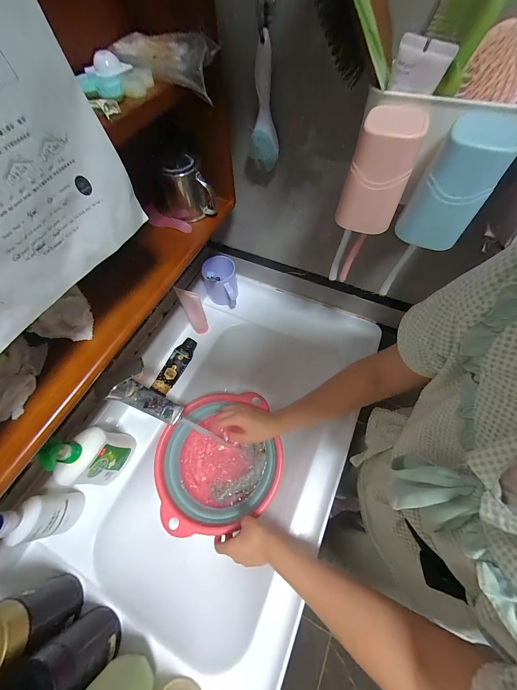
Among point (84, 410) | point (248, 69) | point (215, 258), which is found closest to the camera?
point (248, 69)

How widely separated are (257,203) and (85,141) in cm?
36.0

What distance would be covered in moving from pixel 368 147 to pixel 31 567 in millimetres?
790

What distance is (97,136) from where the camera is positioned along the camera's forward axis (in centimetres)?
20.2

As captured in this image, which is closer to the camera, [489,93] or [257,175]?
[489,93]

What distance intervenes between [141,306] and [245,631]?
58.9cm

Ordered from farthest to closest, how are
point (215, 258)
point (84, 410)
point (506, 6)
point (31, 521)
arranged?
point (215, 258), point (84, 410), point (31, 521), point (506, 6)

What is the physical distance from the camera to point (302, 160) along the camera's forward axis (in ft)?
1.25

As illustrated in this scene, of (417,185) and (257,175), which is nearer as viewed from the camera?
(417,185)

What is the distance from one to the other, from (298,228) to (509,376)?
0.43 m

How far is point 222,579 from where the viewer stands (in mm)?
523

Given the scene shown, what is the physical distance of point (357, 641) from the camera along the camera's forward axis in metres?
0.26

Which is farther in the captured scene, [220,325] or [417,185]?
[220,325]

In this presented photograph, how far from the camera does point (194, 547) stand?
0.57 meters

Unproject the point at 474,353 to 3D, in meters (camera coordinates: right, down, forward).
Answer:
(0.184, 0.007, 0.210)

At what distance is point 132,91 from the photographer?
0.923ft

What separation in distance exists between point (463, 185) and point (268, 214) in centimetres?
36.5

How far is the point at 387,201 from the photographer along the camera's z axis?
10.25 inches

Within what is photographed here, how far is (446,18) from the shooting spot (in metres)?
0.23

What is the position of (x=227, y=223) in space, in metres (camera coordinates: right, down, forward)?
(-0.072, -0.283, 0.576)

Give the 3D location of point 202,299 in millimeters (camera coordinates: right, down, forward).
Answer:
(-162, -131, 714)

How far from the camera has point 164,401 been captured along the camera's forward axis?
46.3 cm
